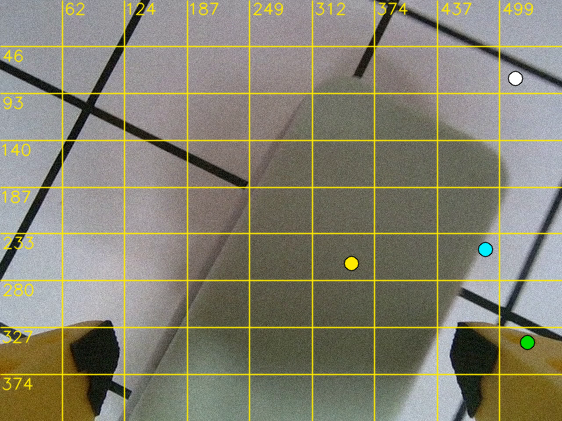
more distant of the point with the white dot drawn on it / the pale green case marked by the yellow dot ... the point with the white dot drawn on it
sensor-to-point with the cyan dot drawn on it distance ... 6 inches
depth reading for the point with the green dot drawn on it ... 3 inches
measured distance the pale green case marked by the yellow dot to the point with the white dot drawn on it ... 5 inches
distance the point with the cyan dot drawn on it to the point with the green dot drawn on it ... 3 inches
